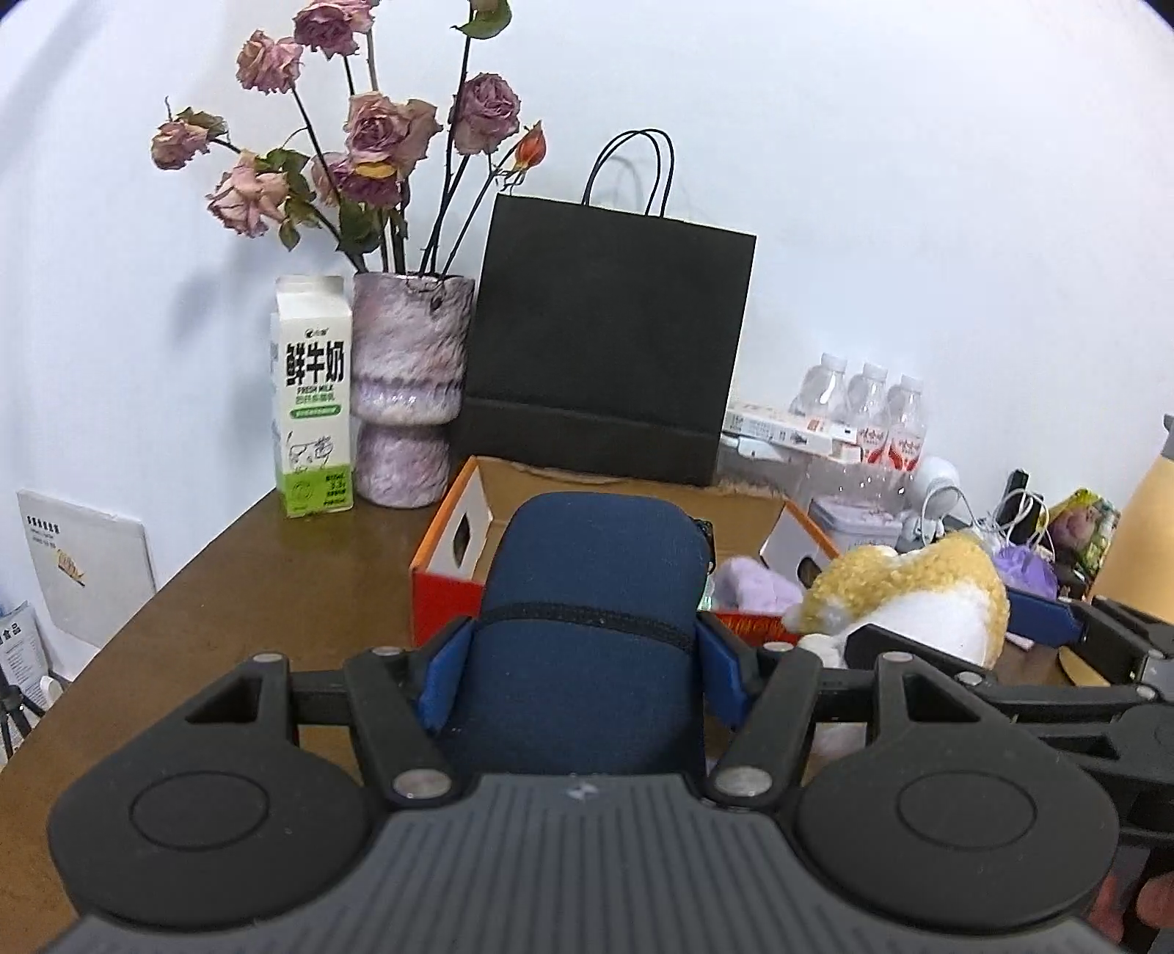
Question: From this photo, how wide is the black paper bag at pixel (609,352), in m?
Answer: 0.251

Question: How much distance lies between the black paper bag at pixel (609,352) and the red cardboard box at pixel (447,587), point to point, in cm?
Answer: 28.7

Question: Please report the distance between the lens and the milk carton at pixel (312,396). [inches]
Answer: 18.4

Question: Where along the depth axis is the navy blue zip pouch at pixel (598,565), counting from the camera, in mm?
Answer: 148

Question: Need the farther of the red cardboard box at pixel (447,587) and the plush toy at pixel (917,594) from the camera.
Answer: red cardboard box

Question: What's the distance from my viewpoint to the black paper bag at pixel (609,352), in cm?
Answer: 50.6

